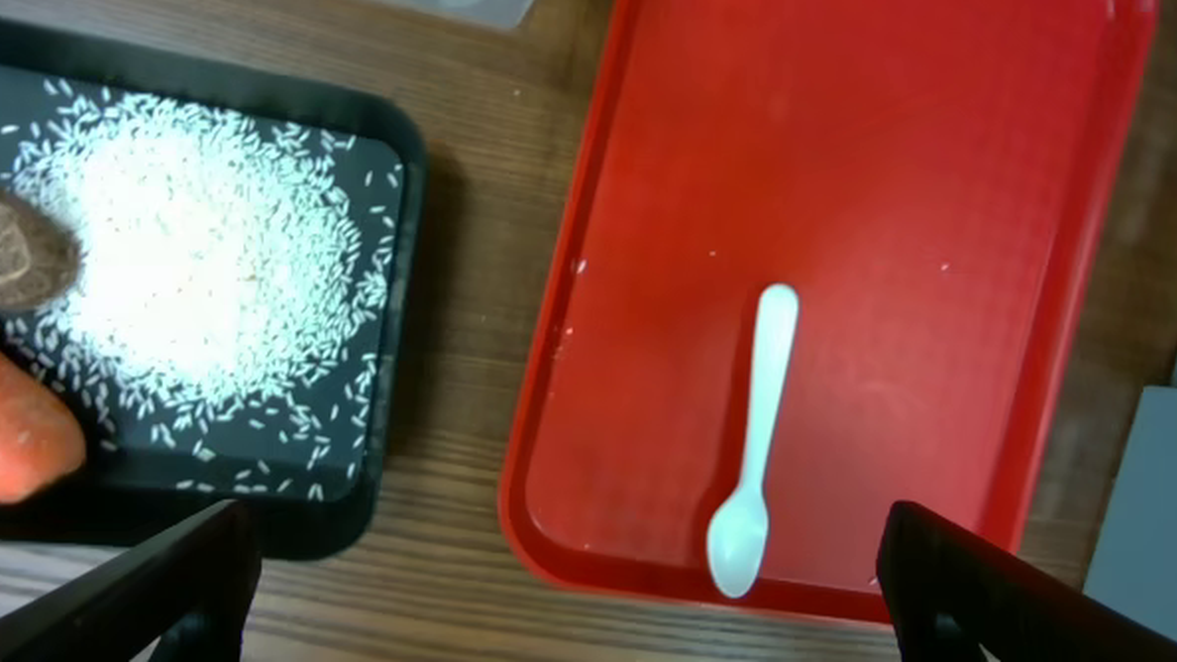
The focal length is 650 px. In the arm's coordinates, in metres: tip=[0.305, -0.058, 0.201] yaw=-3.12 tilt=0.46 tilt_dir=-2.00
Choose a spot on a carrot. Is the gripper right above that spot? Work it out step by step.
Carrot: pixel (10, 437)
Going straight down, the gripper lands at: (475, 358)
Error right in the picture: about -0.171 m
Error up in the picture: about -0.021 m
Picture right, in the arm's axes = (cos(yaw), sin(yaw)) = (cos(-3.12), sin(-3.12)) = (-1.000, -0.022)
Picture up, in the arm's axes = (-sin(yaw), cos(yaw)) = (0.022, -1.000)
Move = error right * picture right + error up * picture up = -0.171 * (-1.000, -0.022) + (-0.021) * (0.022, -1.000) = (0.171, 0.025) m
Target = tip + move = (0.305, -0.058) + (0.171, 0.025) = (0.476, -0.033) m
Distance to move = sqrt(0.171^2 + 0.025^2) = 0.173 m
Lined up (within 0.02 m)? 0.173 >= 0.02, so no
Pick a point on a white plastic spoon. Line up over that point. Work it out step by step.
White plastic spoon: pixel (738, 526)
Going straight down, the gripper lands at: (475, 358)
Error right in the picture: about 0.132 m
Error up in the picture: about -0.086 m
Picture right, in the arm's axes = (cos(yaw), sin(yaw)) = (cos(-3.12), sin(-3.12)) = (-1.000, -0.022)
Picture up, in the arm's axes = (-sin(yaw), cos(yaw)) = (0.022, -1.000)
Move = error right * picture right + error up * picture up = 0.132 * (-1.000, -0.022) + (-0.086) * (0.022, -1.000) = (-0.134, 0.083) m
Target = tip + move = (0.305, -0.058) + (-0.134, 0.083) = (0.171, 0.025) m
Distance to move = sqrt((-0.134)^2 + 0.083^2) = 0.158 m
Lined up before moving (within 0.02 m)? 0.158 >= 0.02, so no
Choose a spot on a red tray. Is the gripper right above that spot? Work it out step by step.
Red tray: pixel (860, 115)
Going straight down, the gripper lands at: (475, 358)
Error right in the picture: about 0.201 m
Error up in the picture: about 0.127 m
Picture right, in the arm's axes = (cos(yaw), sin(yaw)) = (cos(-3.12), sin(-3.12)) = (-1.000, -0.022)
Picture up, in the arm's axes = (-sin(yaw), cos(yaw)) = (0.022, -1.000)
Move = error right * picture right + error up * picture up = 0.201 * (-1.000, -0.022) + 0.127 * (0.022, -1.000) = (-0.198, -0.131) m
Target = tip + move = (0.305, -0.058) + (-0.198, -0.131) = (0.107, -0.189) m
Distance to move = sqrt((-0.198)^2 + (-0.131)^2) = 0.237 m
Lined up (within 0.02 m)? 0.237 >= 0.02, so no
